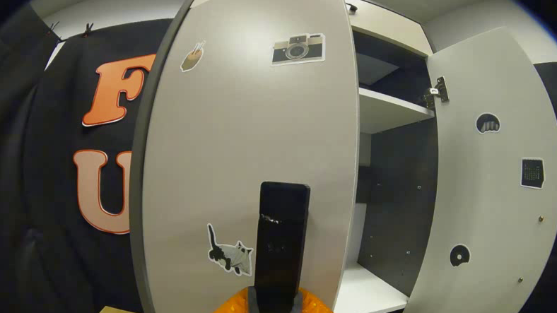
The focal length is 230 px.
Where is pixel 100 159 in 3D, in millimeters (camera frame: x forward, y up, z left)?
(505, 13, 510)

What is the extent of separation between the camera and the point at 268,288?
0.107 m

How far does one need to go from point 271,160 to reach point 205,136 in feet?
0.198

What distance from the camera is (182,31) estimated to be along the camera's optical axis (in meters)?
0.202

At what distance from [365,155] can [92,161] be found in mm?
791

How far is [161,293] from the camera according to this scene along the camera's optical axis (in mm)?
167

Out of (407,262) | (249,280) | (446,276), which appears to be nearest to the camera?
(249,280)

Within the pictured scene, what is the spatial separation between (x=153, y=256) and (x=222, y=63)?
217 millimetres

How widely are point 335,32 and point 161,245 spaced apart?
0.270 metres

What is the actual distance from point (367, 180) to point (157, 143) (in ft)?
1.818

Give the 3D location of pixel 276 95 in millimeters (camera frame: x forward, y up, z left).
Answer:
(171, 54, 2)

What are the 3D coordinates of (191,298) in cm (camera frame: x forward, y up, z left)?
(16.0, -14.8, 8.1)

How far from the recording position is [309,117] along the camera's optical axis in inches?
6.43

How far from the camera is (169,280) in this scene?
167 mm

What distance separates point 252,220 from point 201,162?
0.068 meters

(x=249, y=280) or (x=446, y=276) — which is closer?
(x=249, y=280)

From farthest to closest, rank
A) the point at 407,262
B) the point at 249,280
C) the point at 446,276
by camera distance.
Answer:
the point at 407,262 → the point at 446,276 → the point at 249,280

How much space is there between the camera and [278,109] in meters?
0.170

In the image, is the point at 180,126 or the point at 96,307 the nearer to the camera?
the point at 180,126

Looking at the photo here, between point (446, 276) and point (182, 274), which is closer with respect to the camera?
point (182, 274)

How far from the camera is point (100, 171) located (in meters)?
0.504

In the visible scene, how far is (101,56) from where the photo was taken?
517 mm

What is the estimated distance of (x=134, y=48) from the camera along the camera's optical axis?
548 mm
